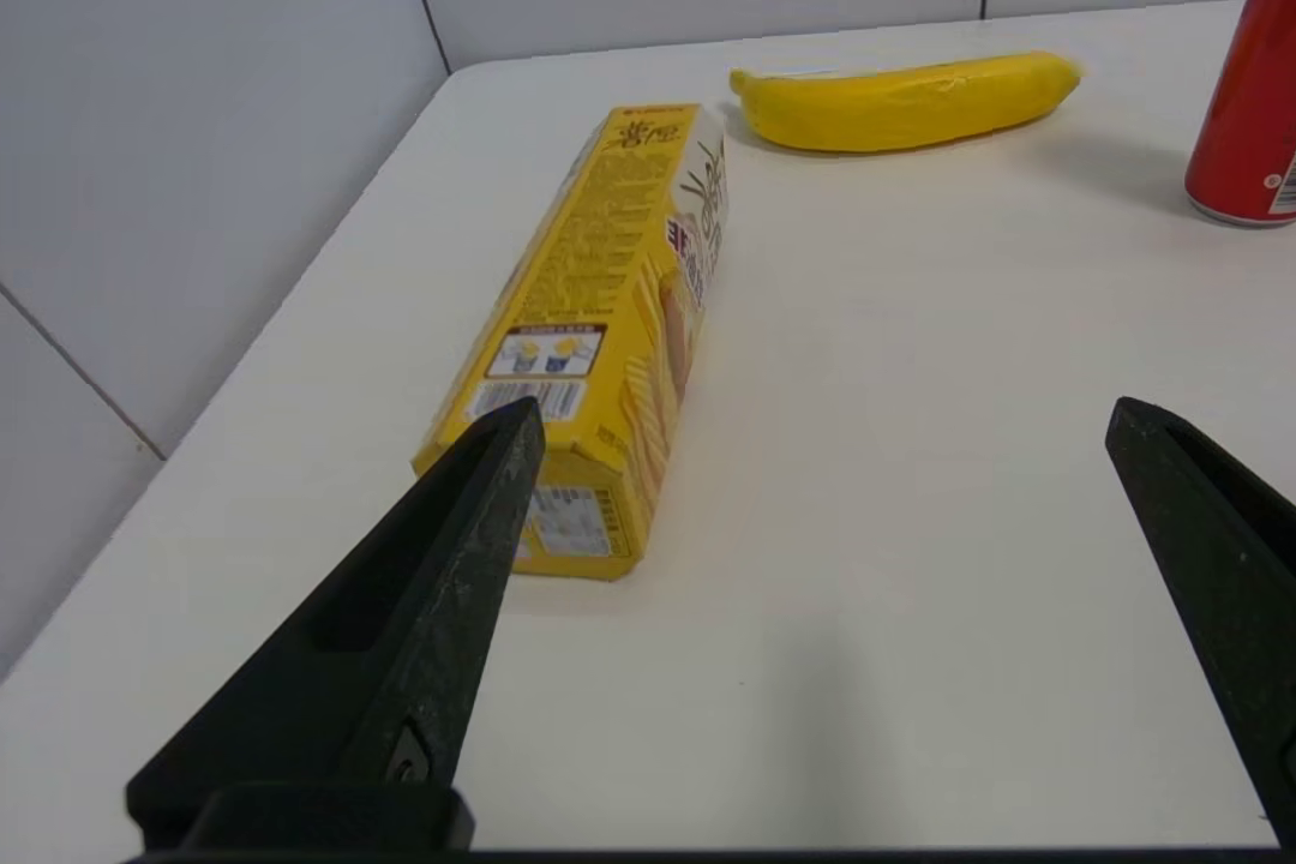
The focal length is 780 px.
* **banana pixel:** (x=907, y=101)
